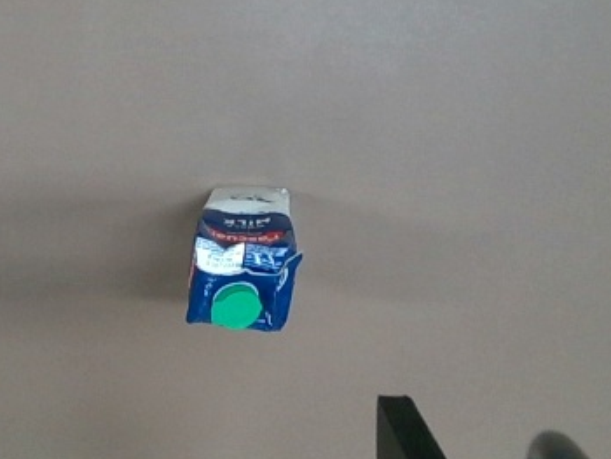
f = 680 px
Camera distance of the point at <348, 409> in m? Return JSON. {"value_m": 0.70}
Q: distance between the point at <313, 405> and the point at <260, 171> in m? Return JSON. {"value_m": 0.24}
Estimate how far from the lens the point at <260, 171> is. I need it in m. Return JSON. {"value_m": 0.64}
Could you estimate how far the point at <451, 299> is from the camera in m? Return JSON. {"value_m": 0.68}
Could you check if the point at <362, 49> is closer to the camera than 0.8 m? Return JSON. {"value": true}
From the camera, how far is the point at <304, 236> in m? Return JSON. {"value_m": 0.66}
